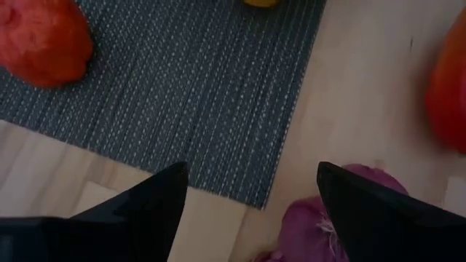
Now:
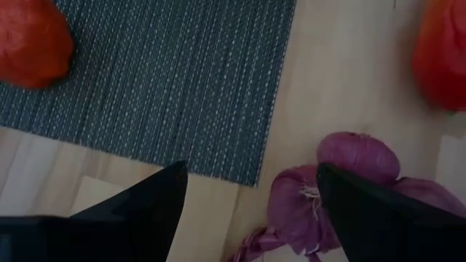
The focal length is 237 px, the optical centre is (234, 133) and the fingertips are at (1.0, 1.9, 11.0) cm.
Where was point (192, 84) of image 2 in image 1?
[208, 99]
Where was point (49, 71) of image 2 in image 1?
[65, 73]
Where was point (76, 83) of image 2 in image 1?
[90, 86]
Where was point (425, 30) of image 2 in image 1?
[441, 75]
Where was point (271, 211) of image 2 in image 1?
[284, 240]
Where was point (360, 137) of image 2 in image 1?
[374, 172]
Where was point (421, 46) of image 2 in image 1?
[436, 90]
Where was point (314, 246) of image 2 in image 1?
out of view
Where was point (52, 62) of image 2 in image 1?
[70, 65]
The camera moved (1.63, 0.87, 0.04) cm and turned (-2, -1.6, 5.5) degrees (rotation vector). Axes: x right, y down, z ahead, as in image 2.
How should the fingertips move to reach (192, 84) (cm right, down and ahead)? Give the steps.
Same point in image 1: (208, 99)
Lens distortion: small
Without the rotation = (208, 99) rotated by (2, 1.6, -5.5) degrees = (211, 93)
Disparity in x = 211 - 192 = 19 px
Pixels from centre = 211 - 234 = -23 px
Depth = (focal length * move right - pixels from centre * move ahead) / disparity = (237 * 1.63 - (-23) * 0.04) / 19 = (386.31 - (-0.92)) / 19 = 387.23 / 19 = 20.4 cm
Right of the camera = (x - centre x) * depth / focal length = (192 - 234) * 20.4 / 237 = -3.6 cm
Down from the camera = (y - centre y) * depth / focal length = (84 - 133) * 20.4 / 237 = -4.2 cm
From the fingertips = (right, down, depth) - fingertips = (-3.6, -4.2, 20.4) - (1.0, 1.9, 11.0) = (-4.6, -6.1, 9.4) cm
Between the fingers? no
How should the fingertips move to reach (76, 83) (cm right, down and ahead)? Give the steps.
Same point in image 1: (90, 86)
Lens distortion: small
Without the rotation = (90, 86) rotated by (2, 1.6, -5.5) degrees = (94, 92)
Disparity in x = 94 - 76 = 18 px
Pixels from centre = 94 - 234 = -140 px
Depth = (focal length * move right - pixels from centre * move ahead) / disparity = (237 * 1.63 - (-140) * 0.04) / 18 = (386.31 - (-5.6)) / 18 = 391.91 / 18 = 21.8 cm
Right of the camera ≈ -14.8 cm
Down from the camera ≈ -4.7 cm
From the fingertips = (right, down, depth) - fingertips = (-14.8, -4.7, 21.8) - (1.0, 1.9, 11.0) = (-15.8, -6.6, 10.8) cm
Between the fingers? no
